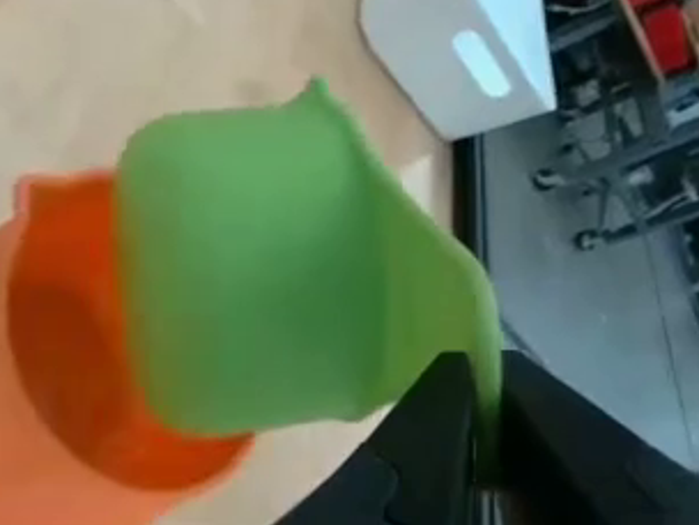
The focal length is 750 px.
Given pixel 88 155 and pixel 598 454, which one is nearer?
pixel 598 454

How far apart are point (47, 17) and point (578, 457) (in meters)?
0.256

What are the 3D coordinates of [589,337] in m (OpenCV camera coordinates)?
(1.170, 0.362, 3.541)

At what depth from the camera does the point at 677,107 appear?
347.9 centimetres

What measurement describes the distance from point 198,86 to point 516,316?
267.6 centimetres

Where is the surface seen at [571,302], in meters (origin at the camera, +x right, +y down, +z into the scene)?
(1.062, 0.191, 3.483)

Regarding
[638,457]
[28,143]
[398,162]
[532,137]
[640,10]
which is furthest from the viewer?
[532,137]

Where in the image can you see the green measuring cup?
(242, 272)

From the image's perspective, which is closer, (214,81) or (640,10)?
(214,81)

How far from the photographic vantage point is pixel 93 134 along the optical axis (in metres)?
0.267

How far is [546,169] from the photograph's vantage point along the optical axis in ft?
12.496

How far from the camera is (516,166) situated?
347.3 centimetres

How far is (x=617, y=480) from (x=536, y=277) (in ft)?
10.691

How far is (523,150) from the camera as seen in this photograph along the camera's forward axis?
365.9cm

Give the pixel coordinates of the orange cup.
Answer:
(60,376)

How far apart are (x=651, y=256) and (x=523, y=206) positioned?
6.659 ft

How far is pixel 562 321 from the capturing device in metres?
3.276

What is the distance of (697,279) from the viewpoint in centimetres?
501.3

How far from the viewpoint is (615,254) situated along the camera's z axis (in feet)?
14.407
